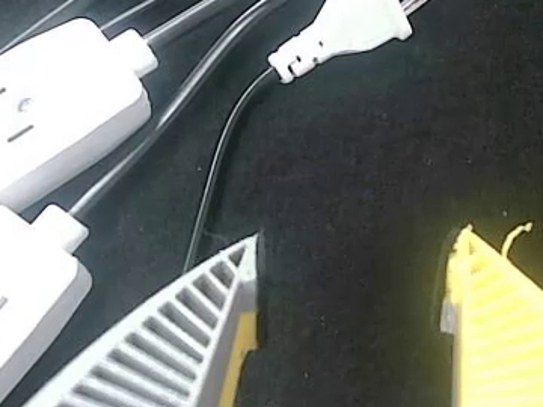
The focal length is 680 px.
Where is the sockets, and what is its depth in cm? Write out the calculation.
Pixel: (26, 109)
Opposite edges: (5, 53), (77, 175)
Span in pixels = sqrt((77 - 5)**2 + (175 - 53)**2) = 142 px
Physical span ~ 3.4 cm
Depth = focal length * physical span / span in pixels = 680 * 3.4 / 142 = 16.3 cm
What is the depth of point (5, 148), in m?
0.161
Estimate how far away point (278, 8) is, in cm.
19.8
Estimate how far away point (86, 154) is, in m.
0.171
